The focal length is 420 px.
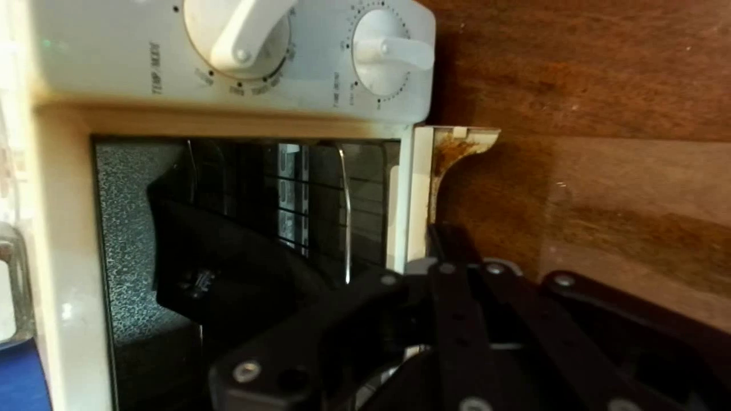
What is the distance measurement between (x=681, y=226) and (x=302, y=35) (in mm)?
178

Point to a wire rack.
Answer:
[347,217]

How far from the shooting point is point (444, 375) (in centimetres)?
7.6

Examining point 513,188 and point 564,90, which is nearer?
point 564,90

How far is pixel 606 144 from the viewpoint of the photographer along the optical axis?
0.20m

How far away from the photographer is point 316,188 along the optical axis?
0.32 meters

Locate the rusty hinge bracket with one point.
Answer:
(451, 149)

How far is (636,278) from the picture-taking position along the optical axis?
0.19m

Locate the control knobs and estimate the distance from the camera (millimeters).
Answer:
(384, 51), 182 millimeters

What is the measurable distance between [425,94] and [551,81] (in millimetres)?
64

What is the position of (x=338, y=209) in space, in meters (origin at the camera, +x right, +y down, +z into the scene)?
(-0.022, 0.002, 0.303)

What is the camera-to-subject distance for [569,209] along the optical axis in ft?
0.69

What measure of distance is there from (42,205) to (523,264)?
8.41 inches

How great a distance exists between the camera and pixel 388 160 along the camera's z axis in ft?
0.86

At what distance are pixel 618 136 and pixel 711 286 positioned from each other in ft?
0.24

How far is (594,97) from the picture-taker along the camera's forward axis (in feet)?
0.65

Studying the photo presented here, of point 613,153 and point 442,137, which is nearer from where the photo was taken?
point 613,153

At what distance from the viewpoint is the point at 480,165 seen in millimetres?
243

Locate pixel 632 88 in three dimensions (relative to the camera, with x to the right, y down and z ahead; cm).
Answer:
(11.7, -5.3, 18.6)

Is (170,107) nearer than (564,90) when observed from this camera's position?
Yes
